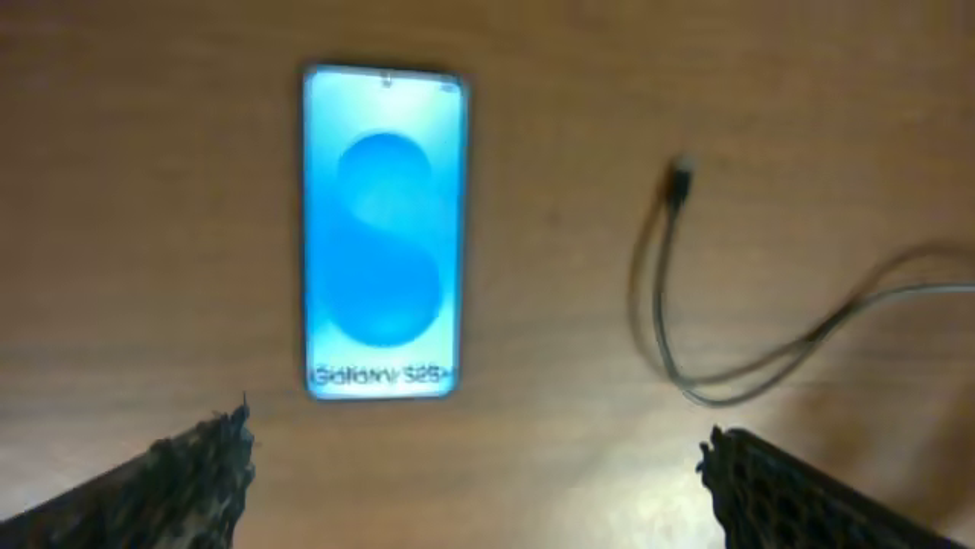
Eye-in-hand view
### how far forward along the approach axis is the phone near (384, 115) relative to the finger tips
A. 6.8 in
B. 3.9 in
A.

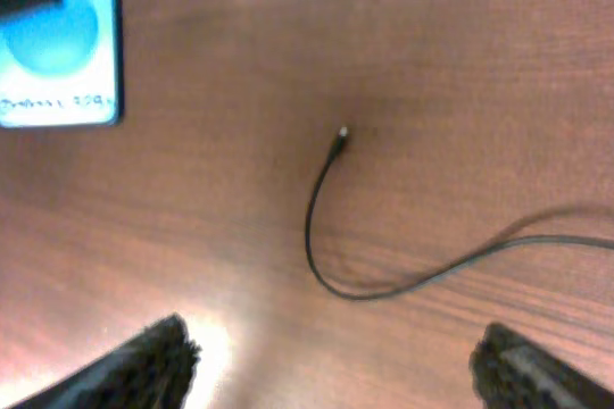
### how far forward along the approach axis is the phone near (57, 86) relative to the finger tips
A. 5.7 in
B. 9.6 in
A.

